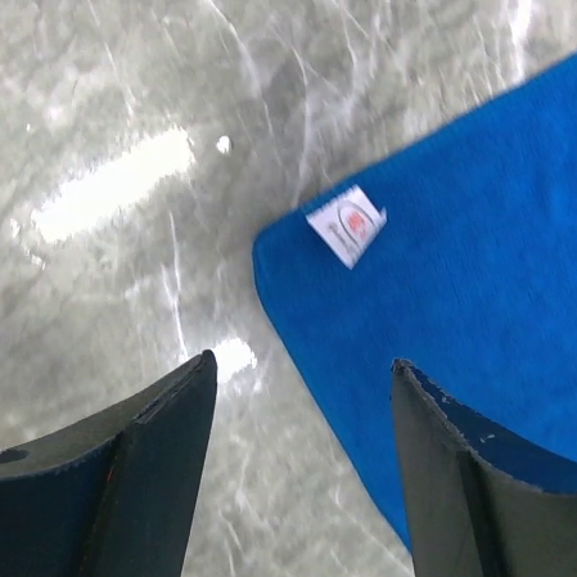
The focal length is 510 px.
how far till the fingertips are even with the blue towel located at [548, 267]
8.2 centimetres
Which direction, left or right, aligns the end effector with the blue towel?
right
